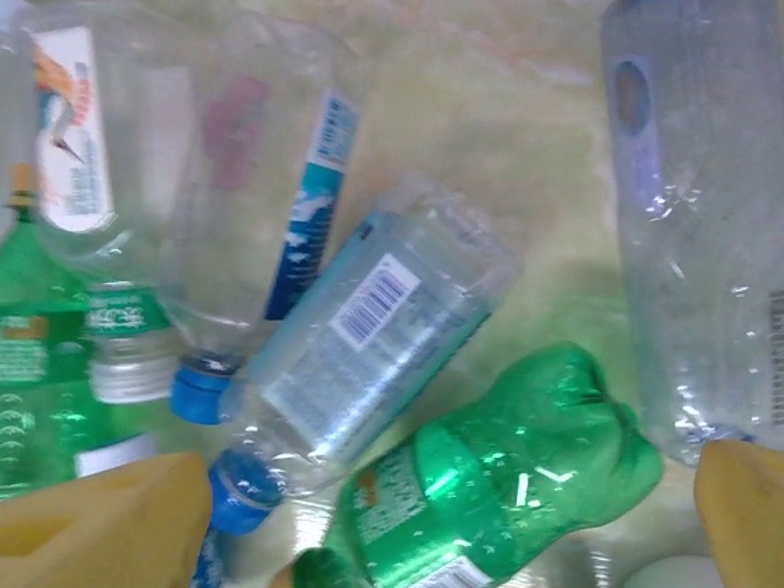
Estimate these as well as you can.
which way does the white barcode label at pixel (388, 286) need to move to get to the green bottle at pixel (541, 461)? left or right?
right
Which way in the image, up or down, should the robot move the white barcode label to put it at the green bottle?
down
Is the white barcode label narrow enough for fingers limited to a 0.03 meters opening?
yes
